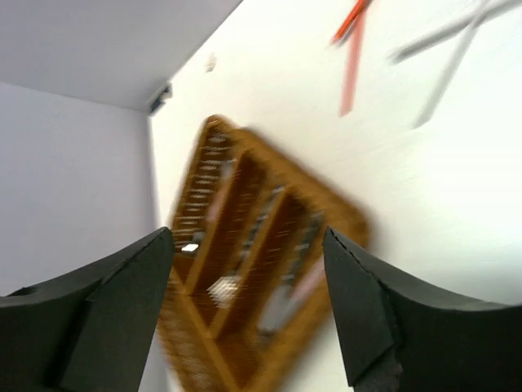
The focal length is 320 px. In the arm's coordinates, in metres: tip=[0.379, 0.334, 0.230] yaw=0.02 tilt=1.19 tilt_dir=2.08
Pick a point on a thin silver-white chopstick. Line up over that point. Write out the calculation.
Thin silver-white chopstick: pixel (437, 93)
Spot straight below the gripper: (435, 231)
Offset right in the image ≈ 0.007 m
Offset up in the image ≈ 0.126 m
Image right, in the arm's axes = (cos(yaw), sin(yaw)) = (cos(0.02), sin(0.02)) = (1.000, 0.020)
Image up, in the arm's axes = (-sin(yaw), cos(yaw)) = (-0.020, 1.000)
Move = offset right × image right + offset up × image up = 0.007 × (1.000, 0.020) + 0.126 × (-0.020, 1.000) = (0.004, 0.126) m
Goal = tip + move = (0.379, 0.334) + (0.004, 0.126) = (0.383, 0.460) m
Length of the move = √(0.004² + 0.126²) = 0.126 m
Lined up before moving (within 0.02 m)? 0.126 ≥ 0.02, so no
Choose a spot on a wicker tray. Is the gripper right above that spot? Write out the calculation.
Wicker tray: pixel (216, 354)
Spot straight below the gripper: (435, 231)
Offset right in the image ≈ -0.256 m
Offset up in the image ≈ -0.171 m
Image right, in the arm's axes = (cos(yaw), sin(yaw)) = (cos(0.02), sin(0.02)) = (1.000, 0.020)
Image up, in the arm's axes = (-sin(yaw), cos(yaw)) = (-0.020, 1.000)
Move = offset right × image right + offset up × image up = -0.256 × (1.000, 0.020) + (-0.171) × (-0.020, 1.000) = (-0.253, -0.176) m
Goal = tip + move = (0.379, 0.334) + (-0.253, -0.176) = (0.126, 0.158) m
Length of the move = √((-0.253)² + (-0.176)²) = 0.308 m
Lined up (within 0.02 m)? 0.308 ≥ 0.02, so no
